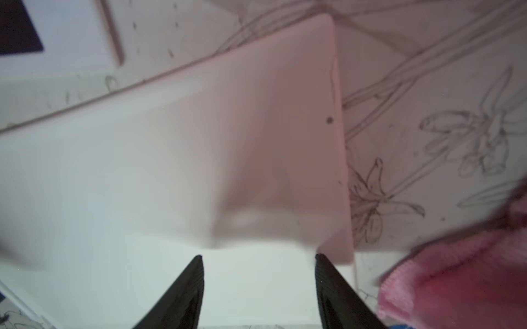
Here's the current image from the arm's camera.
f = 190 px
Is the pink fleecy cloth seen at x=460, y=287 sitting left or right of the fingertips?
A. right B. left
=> A. right
